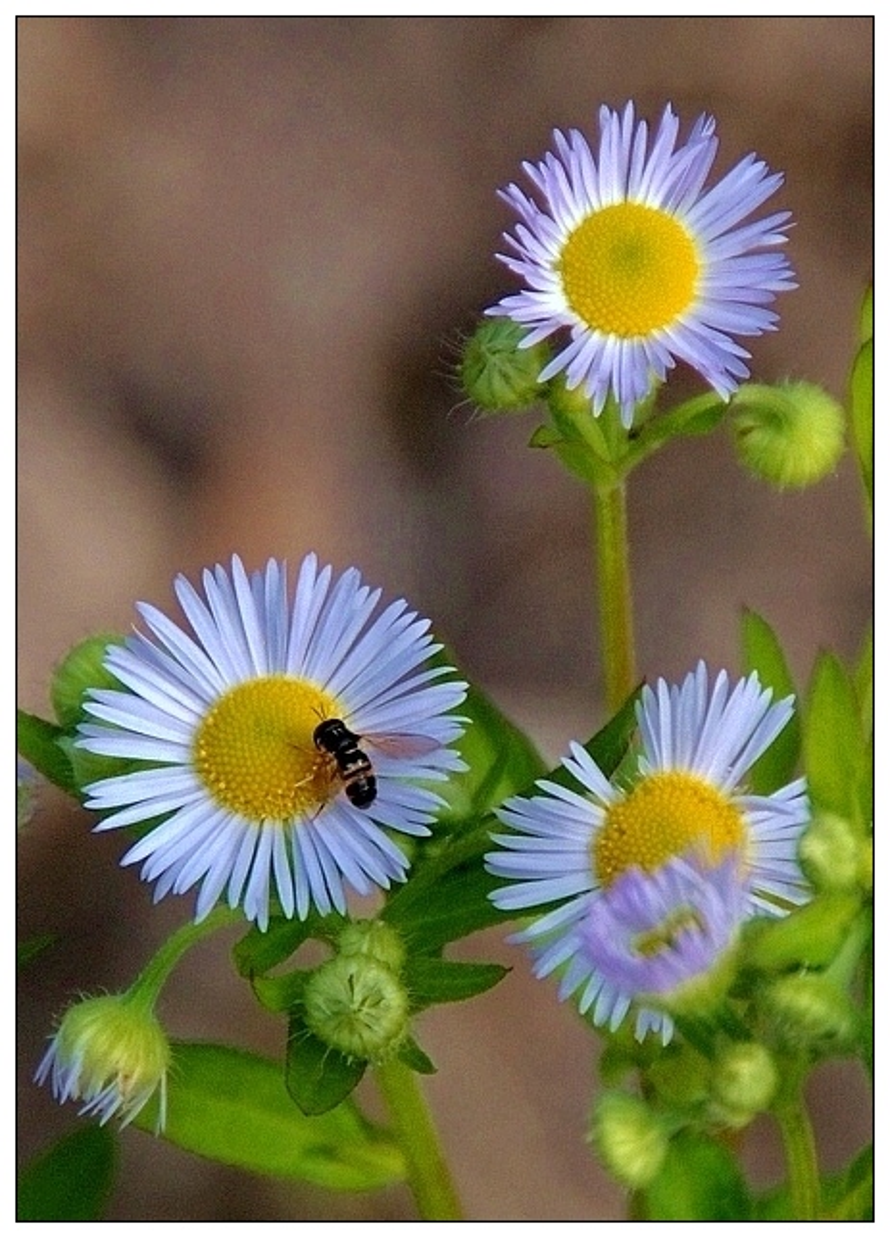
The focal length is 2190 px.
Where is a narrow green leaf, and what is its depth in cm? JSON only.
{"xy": [268, 1123], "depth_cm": 11.4}
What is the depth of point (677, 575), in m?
0.128
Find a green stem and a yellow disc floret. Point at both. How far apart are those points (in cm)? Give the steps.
Green stem: pixel (614, 593), depth ≈ 11.8 cm
Yellow disc floret: pixel (667, 825), depth ≈ 10.4 cm
Gap in the image plane ≈ 1.1 cm
Depth gap = 11.8 - 10.4 = 1.4 cm
Total distance = √(gap in the image plane² + depth gap²) = √(1.1² + 1.4²) = 1.8 cm
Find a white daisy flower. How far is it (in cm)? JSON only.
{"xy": [271, 742], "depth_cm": 10.7}
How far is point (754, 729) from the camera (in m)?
0.108
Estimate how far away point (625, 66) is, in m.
0.122
